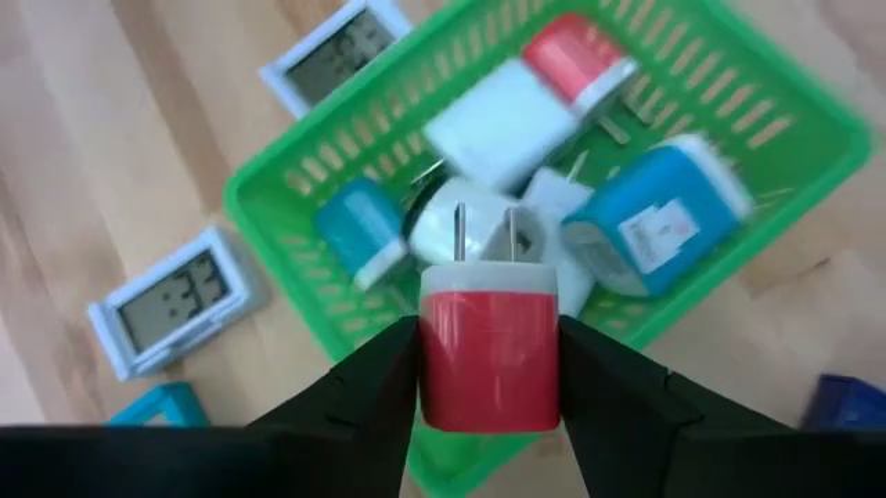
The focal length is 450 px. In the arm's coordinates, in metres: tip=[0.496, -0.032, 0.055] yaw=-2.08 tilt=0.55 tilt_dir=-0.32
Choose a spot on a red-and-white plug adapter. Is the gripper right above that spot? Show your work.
Red-and-white plug adapter: at (487, 343)
Going straight down, the gripper lands at: (488, 332)
Gap right in the picture ~ 0.000 m
Gap up in the picture ~ -0.002 m
Picture right, in the arm's axes = (cos(yaw), sin(yaw)) = (cos(-2.08), sin(-2.08)) = (-0.487, -0.873)
Picture up, in the arm's axes = (-sin(yaw), cos(yaw)) = (0.873, -0.487)
Move = gap right * picture right + gap up * picture up = 0.000 * (-0.487, -0.873) + (-0.002) * (0.873, -0.487) = (-0.002, 0.001) m
Target = tip + move = (0.496, -0.032) + (-0.002, 0.001) = (0.494, -0.031) m
Length of the move = sqrt((-0.002)**2 + 0.001**2) = 0.002 m
Lined up (within 0.02 m)? 0.002 < 0.02, so yes
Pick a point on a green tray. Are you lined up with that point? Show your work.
Green tray: at (284, 174)
Going straight down, the gripper lands at: (488, 332)
Gap right in the picture ~ -0.063 m
Gap up in the picture ~ 0.049 m
Picture right, in the arm's axes = (cos(yaw), sin(yaw)) = (cos(-2.08), sin(-2.08)) = (-0.487, -0.873)
Picture up, in the arm's axes = (-sin(yaw), cos(yaw)) = (0.873, -0.487)
Move = gap right * picture right + gap up * picture up = -0.063 * (-0.487, -0.873) + 0.049 * (0.873, -0.487) = (0.073, 0.031) m
Target = tip + move = (0.496, -0.032) + (0.073, 0.031) = (0.569, -0.001) m
Length of the move = sqrt(0.073**2 + 0.031**2) = 0.079 m
Lined up (within 0.02 m)? 0.079 >= 0.02, so no
